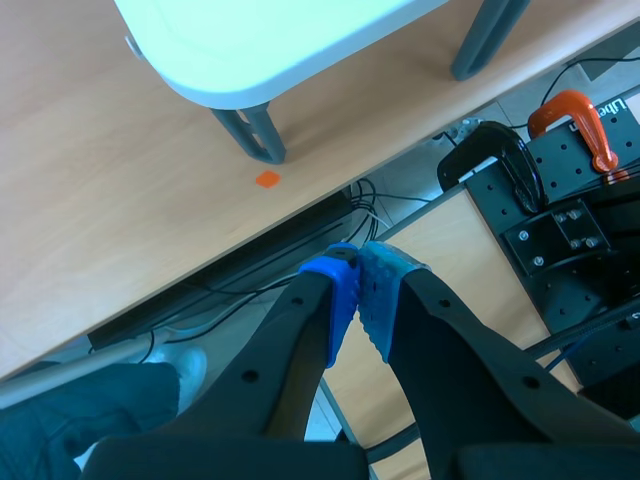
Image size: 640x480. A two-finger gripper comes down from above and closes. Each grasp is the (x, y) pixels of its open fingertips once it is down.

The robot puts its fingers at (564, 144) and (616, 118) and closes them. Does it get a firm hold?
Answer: Yes

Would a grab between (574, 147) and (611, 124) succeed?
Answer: Yes

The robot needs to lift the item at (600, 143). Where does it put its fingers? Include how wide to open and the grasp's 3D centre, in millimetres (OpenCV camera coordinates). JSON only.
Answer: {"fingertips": [[574, 137], [605, 121]], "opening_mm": 36, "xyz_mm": [283, -126, 412]}

